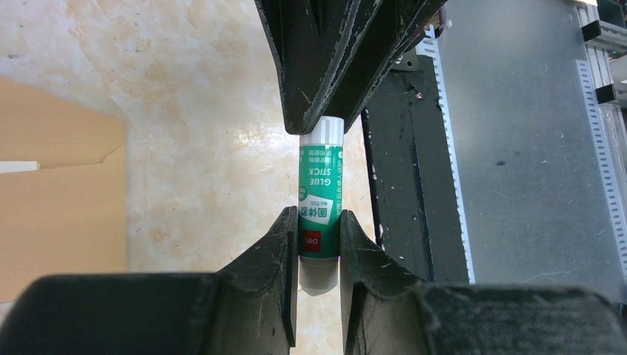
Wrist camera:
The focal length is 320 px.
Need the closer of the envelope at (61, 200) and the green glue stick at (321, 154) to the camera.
green glue stick
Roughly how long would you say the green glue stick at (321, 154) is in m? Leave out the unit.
0.075
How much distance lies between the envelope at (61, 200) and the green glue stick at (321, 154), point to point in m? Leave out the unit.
0.217
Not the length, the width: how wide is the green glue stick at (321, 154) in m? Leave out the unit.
0.018
